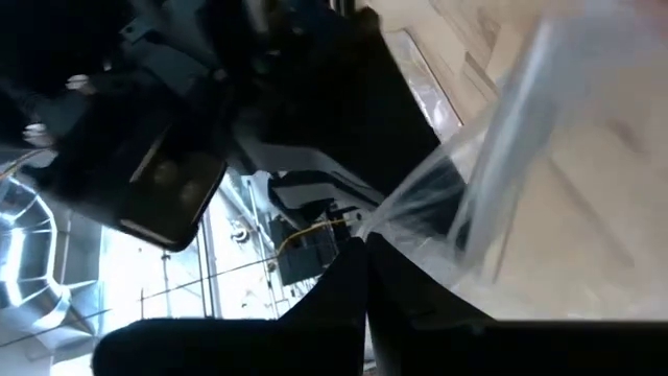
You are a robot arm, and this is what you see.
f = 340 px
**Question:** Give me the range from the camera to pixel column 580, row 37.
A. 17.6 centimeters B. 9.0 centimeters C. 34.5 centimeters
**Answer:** A

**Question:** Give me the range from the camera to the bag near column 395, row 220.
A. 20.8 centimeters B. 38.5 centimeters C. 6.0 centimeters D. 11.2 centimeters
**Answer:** D

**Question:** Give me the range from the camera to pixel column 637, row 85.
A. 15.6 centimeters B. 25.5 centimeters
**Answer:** A

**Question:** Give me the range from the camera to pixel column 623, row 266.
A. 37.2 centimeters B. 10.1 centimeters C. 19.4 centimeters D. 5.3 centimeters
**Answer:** C

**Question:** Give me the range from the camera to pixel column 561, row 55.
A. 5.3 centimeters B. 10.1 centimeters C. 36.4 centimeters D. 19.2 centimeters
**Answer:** D

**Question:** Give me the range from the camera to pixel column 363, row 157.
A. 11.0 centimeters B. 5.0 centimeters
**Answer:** A

